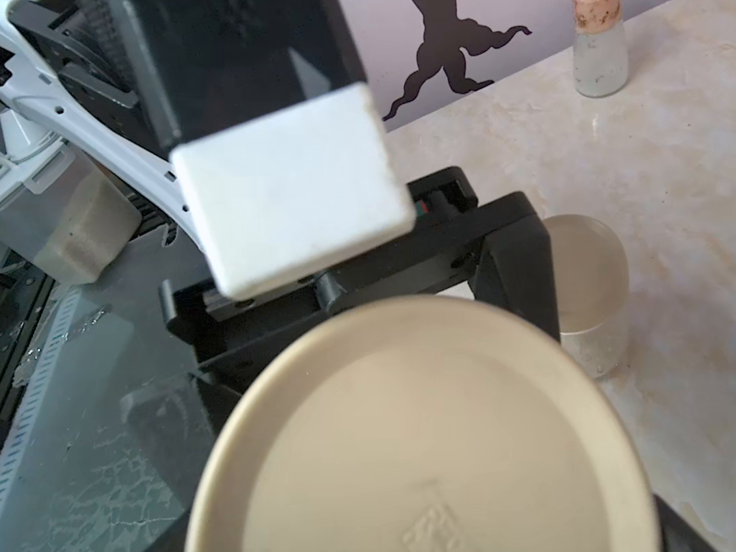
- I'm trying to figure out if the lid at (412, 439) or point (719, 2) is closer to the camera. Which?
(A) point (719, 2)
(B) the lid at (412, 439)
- (B)
